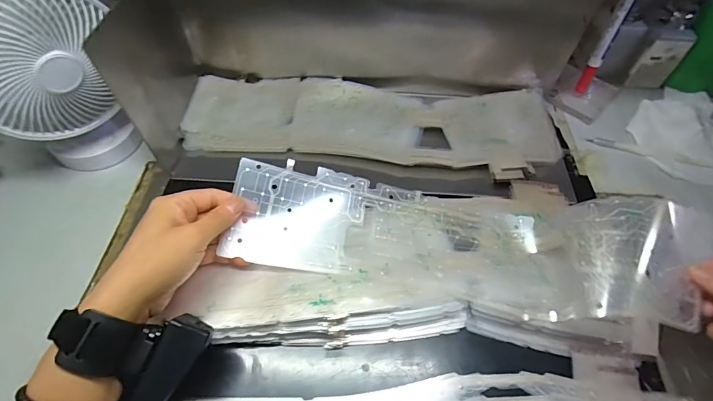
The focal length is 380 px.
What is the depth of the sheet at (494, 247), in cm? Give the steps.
Opposite edges: (232, 192), (712, 241)
Actual size ~ 43.6 cm
Apparent size = sqrt((712 - 232)**2 + (241 - 192)**2) = 482 px
Distance = focal length * actual size / apparent size = 380 * 43.6 / 482 = 34.4 cm
